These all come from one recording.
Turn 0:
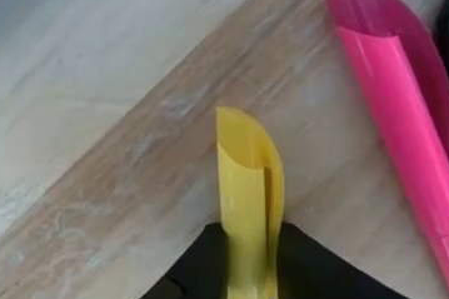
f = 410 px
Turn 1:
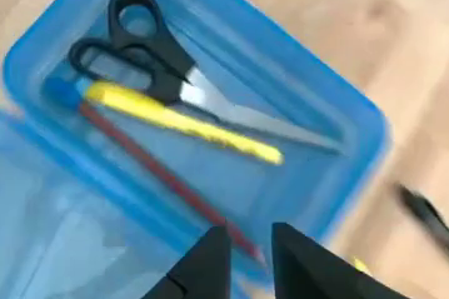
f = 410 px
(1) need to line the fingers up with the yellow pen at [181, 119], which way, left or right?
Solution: The answer is left.
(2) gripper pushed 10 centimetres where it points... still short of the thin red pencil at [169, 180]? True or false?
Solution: True.
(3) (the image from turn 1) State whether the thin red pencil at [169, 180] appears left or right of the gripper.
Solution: Left, I think.
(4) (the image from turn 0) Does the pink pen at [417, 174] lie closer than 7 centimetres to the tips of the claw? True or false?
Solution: True.
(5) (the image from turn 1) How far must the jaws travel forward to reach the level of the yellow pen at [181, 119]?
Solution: About 16.0 centimetres along the axis.
